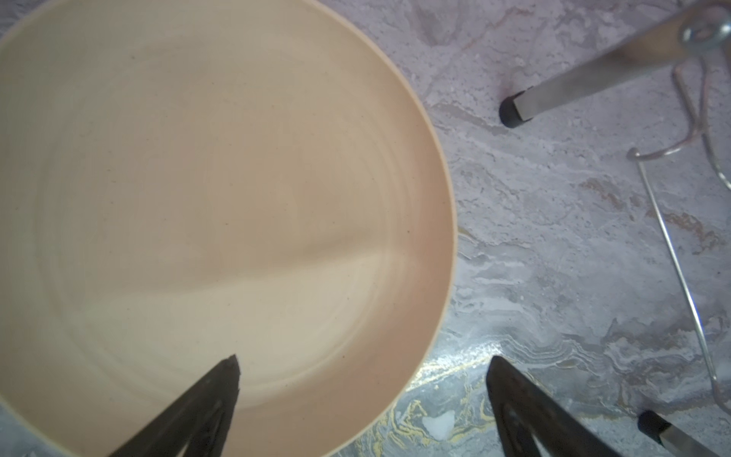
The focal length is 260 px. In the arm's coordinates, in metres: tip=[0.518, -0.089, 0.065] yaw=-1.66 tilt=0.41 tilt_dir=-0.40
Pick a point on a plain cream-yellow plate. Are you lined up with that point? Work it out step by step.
Plain cream-yellow plate: at (227, 206)
Where the gripper would land: (349, 317)
Error right in the image ≈ -0.060 m
Error up in the image ≈ 0.056 m
Image right, in the arm's axes = (cos(yaw), sin(yaw)) = (cos(-1.66), sin(-1.66)) = (-0.089, -0.996)
Image up, in the arm's axes = (-sin(yaw), cos(yaw)) = (0.996, -0.089)
Move = error right × image right + error up × image up = -0.060 × (-0.089, -0.996) + 0.056 × (0.996, -0.089) = (0.061, 0.055) m
New position = tip + move = (0.518, -0.089) + (0.061, 0.055) = (0.579, -0.034) m
Length of the move = √(0.061² + 0.055²) = 0.082 m
Lined up (within 0.02 m)? 0.082 ≥ 0.02, so no
